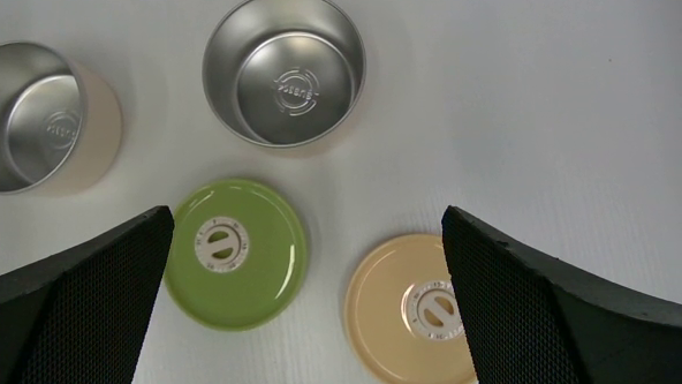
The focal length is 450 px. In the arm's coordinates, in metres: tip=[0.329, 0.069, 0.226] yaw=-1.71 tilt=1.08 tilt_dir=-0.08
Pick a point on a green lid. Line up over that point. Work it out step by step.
Green lid: pixel (236, 264)
Where the gripper would land: (334, 233)
Error right in the image ≈ -0.074 m
Error up in the image ≈ -0.025 m
Image right, in the arm's axes = (cos(yaw), sin(yaw)) = (cos(-1.71), sin(-1.71)) = (-0.139, -0.990)
Image up, in the arm's axes = (-sin(yaw), cos(yaw)) = (0.990, -0.139)
Move = error right × image right + error up × image up = -0.074 × (-0.139, -0.990) + (-0.025) × (0.990, -0.139) = (-0.014, 0.077) m
Goal = tip + move = (0.329, 0.069) + (-0.014, 0.077) = (0.315, 0.146) m
Distance to move = √((-0.014)² + 0.077²) = 0.078 m
Lined up before moving (within 0.02 m)? 0.078 ≥ 0.02, so no
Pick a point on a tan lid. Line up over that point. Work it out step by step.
Tan lid: pixel (402, 318)
Where the gripper would land: (334, 233)
Error right in the image ≈ 0.051 m
Error up in the image ≈ -0.062 m
Image right, in the arm's axes = (cos(yaw), sin(yaw)) = (cos(-1.71), sin(-1.71)) = (-0.139, -0.990)
Image up, in the arm's axes = (-sin(yaw), cos(yaw)) = (0.990, -0.139)
Move = error right × image right + error up × image up = 0.051 × (-0.139, -0.990) + (-0.062) × (0.990, -0.139) = (-0.068, -0.042) m
Goal = tip + move = (0.329, 0.069) + (-0.068, -0.042) = (0.261, 0.027) m
Distance to move = √((-0.068)² + (-0.042)²) = 0.080 m
Lined up before moving (within 0.02 m)? 0.080 ≥ 0.02, so no
